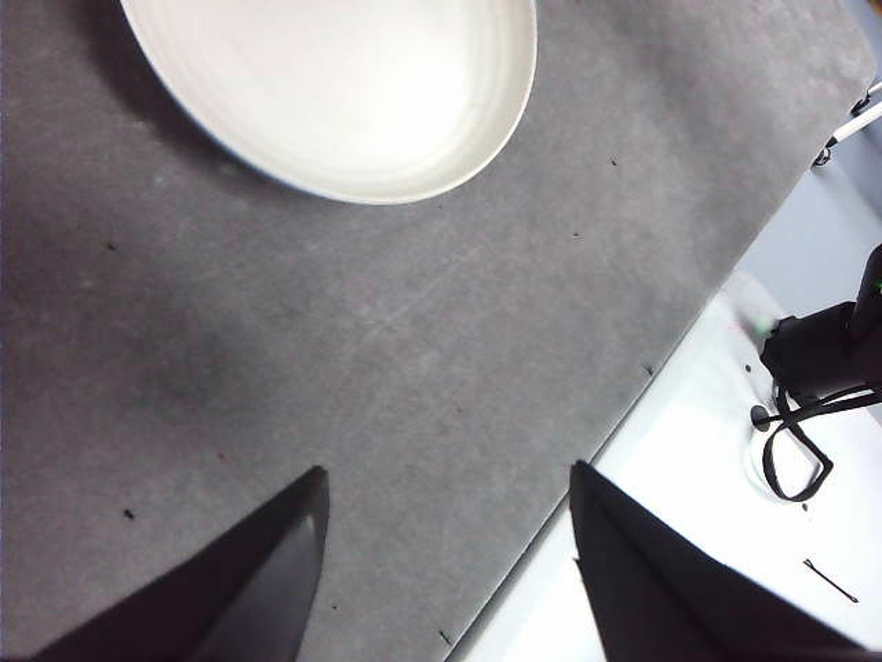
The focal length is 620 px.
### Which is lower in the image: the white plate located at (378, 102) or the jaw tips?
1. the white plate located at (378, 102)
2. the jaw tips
2. the jaw tips

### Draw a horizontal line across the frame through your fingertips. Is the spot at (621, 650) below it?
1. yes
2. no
1. yes

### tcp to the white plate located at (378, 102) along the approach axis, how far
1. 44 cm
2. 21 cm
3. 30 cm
3. 30 cm

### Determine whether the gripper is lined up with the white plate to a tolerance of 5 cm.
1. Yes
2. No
2. No

